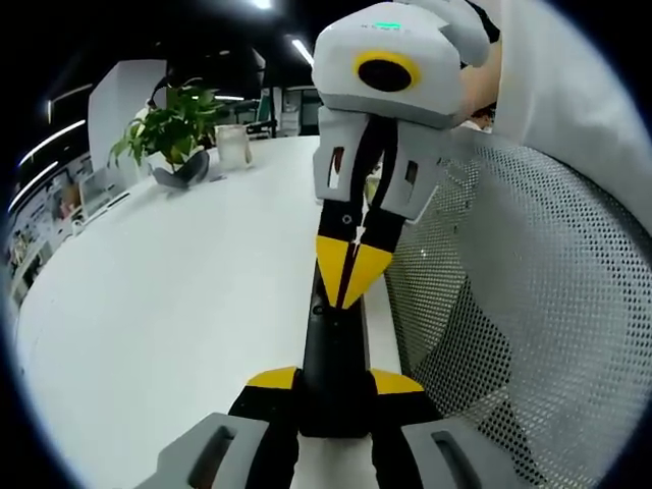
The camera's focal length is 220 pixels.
> Which is closest to the camera between the white table seen at x=183, y=306 and the white cup seen at x=232, y=146?
A. the white cup
B. the white table
B
> If you measured from the camera, would the long black remote control seen at x=336, y=346 or the spot at x=276, y=311 be closer?
A. the spot at x=276, y=311
B. the long black remote control seen at x=336, y=346
B
> So how far is the spot at x=223, y=368 from the white cup seen at x=232, y=146?
A. 559 mm
B. 385 mm
A
> How far does the camera sit from the spot at x=418, y=199?
A. 41 mm
B. 67 mm
C. 110 mm
C
> From this vantage point, how far off is the spot at x=256, y=381?
A. 50 mm
B. 84 mm
B
> So how far away from us is the spot at x=223, y=368 in this picture?
A. 245 mm
B. 495 mm
C. 121 mm
D. 60 mm
C
> Taking depth into account, what's the distance between the long black remote control seen at x=336, y=346 and the spot at x=256, y=381?
A. 150 mm
B. 85 mm
C. 48 mm
C
